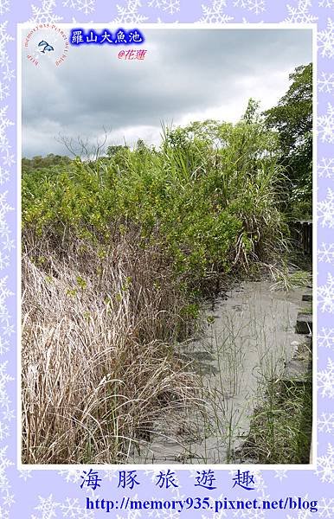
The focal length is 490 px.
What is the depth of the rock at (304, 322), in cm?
388.5
